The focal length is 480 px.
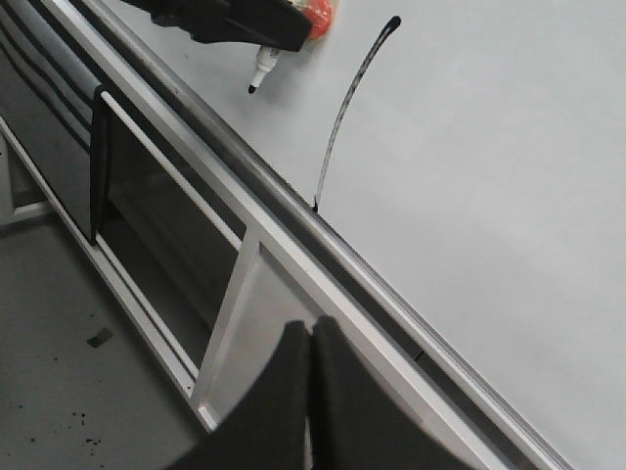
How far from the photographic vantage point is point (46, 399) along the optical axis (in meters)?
1.01

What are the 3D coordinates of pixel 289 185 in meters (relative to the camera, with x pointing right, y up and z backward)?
(-0.023, 0.033, -0.401)

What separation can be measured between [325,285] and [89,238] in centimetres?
52.8

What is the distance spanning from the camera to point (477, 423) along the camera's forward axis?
1.142 feet

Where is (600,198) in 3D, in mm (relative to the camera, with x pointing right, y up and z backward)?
(140, 13, -239)

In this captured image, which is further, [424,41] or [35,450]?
[35,450]

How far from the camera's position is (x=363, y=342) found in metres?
0.39

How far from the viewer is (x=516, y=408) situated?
1.012 feet

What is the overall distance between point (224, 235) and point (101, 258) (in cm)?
38.8

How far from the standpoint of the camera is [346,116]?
33.5 centimetres

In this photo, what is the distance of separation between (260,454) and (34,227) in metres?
1.45

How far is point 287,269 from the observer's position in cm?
43.1

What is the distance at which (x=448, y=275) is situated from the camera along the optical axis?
315 millimetres

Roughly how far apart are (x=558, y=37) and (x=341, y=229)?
0.19 meters

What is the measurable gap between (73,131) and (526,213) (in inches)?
24.70

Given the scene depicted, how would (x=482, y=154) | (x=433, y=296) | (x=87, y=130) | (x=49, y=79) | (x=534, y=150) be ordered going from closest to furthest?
(x=534, y=150), (x=482, y=154), (x=433, y=296), (x=87, y=130), (x=49, y=79)

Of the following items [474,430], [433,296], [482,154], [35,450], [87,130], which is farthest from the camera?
[35,450]

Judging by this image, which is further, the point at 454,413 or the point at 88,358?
the point at 88,358

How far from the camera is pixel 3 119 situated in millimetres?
936

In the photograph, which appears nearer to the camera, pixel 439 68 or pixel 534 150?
pixel 534 150

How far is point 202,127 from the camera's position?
0.46 metres

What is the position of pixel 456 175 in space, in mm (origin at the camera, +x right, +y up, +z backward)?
(84, 29, -289)

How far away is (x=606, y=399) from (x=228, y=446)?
27.3cm
